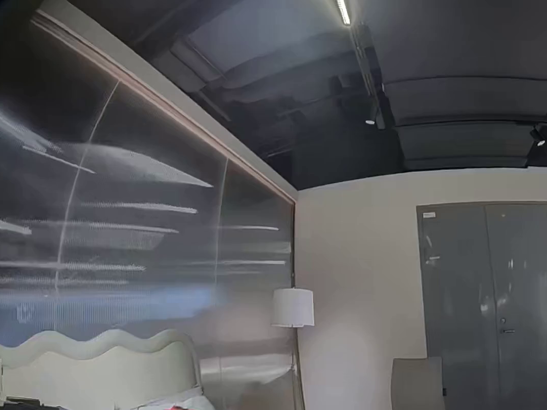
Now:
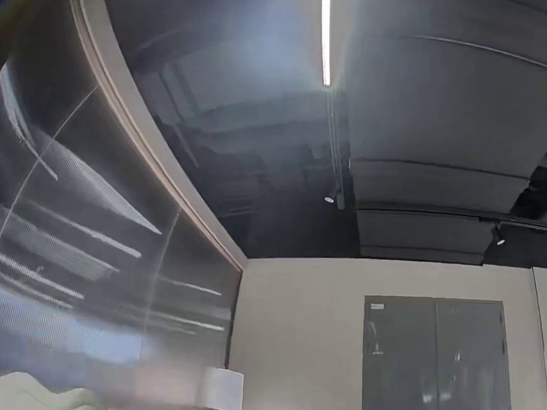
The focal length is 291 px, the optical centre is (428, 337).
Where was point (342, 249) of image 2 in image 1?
[387, 166]
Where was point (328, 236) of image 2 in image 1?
[372, 157]
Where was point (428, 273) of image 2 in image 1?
[474, 179]
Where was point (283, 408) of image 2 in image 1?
[351, 318]
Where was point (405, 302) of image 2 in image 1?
[455, 208]
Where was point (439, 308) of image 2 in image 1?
[489, 211]
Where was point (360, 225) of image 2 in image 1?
[403, 141]
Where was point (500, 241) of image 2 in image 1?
[541, 142]
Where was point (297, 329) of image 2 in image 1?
[356, 245]
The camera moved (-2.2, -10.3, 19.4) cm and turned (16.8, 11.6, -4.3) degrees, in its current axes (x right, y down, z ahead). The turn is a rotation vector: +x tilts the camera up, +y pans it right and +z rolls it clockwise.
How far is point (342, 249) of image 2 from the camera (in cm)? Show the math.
In image 1: (387, 166)
Lens distortion: too large to triangulate
Estimated depth ≈ 293.4 cm
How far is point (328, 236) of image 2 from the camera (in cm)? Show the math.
In image 1: (372, 157)
Lens distortion: too large to triangulate
Estimated depth ≈ 294.9 cm
